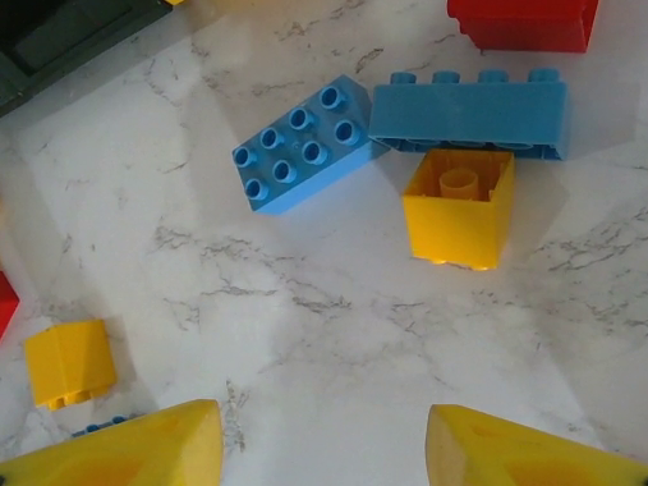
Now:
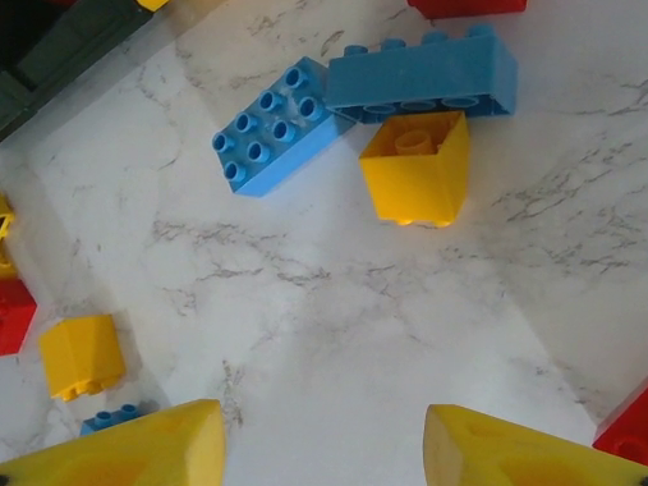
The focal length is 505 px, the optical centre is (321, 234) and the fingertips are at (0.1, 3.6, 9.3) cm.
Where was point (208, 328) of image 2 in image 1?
[213, 345]
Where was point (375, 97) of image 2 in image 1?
[424, 133]
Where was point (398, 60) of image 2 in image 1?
[451, 97]
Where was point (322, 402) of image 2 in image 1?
[334, 435]
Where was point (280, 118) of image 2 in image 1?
[312, 138]
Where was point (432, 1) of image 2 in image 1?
[490, 34]
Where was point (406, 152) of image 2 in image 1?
[454, 194]
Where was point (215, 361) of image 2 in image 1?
[218, 380]
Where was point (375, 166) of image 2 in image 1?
[418, 206]
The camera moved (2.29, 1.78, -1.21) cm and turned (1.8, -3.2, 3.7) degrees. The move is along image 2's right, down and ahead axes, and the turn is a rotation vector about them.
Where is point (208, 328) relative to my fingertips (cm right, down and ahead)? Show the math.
Match in image 1: (213, 345)
Lens distortion: small
Without the rotation = (213, 345) rotated by (-1.8, 3.2, -3.7) degrees = (249, 366)
Shift in x = 249 - 208 = 41 px
Pixels from centre = 249 - 321 = -72 px
Depth = (focal length · move right - pixels from centre · move ahead) / shift = (505 · 2.29 - (-72) · (-1.21)) / 41 = (1156.45 - 87.12) / 41 = 1069.33 / 41 = 26.1 cm
Right of the camera = (x - centre x) · depth / focal length = (208 - 321) · 26.1 / 505 = -5.8 cm
Down from the camera = (y - centre y) · depth / focal length = (328 - 234) · 26.1 / 505 = 4.9 cm
Offset = (right, down, depth) - fingertips = (-5.8, 4.9, 26.1) - (0.1, 3.6, 9.3) = (-5.9, 1.3, 16.8) cm
Would closing now pinch that exact spot? no
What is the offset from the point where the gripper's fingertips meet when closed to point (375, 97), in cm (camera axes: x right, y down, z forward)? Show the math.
Match in image 1: (424, 133)
Lens distortion: small
Without the rotation = (424, 133) rotated by (-1.8, 3.2, -3.7) degrees = (447, 141)
Shift in x = 447 - 375 = 72 px
Pixels from centre = 447 - 321 = 126 px
Depth = (focal length · move right - pixels from centre · move ahead) / shift = (505 · 2.29 - 126 · (-1.21)) / 72 = (1156.45 - (-152.46)) / 72 = 1308.91 / 72 = 18.2 cm
Right of the camera = (x - centre x) · depth / focal length = (375 - 321) · 18.2 / 505 = 1.9 cm
Down from the camera = (y - centre y) · depth / focal length = (97 - 234) · 18.2 / 505 = -4.9 cm
Offset = (right, down, depth) - fingertips = (1.9, -4.9, 18.2) - (0.1, 3.6, 9.3) = (1.8, -8.5, 8.9) cm
Would closing now pinch that exact spot? no
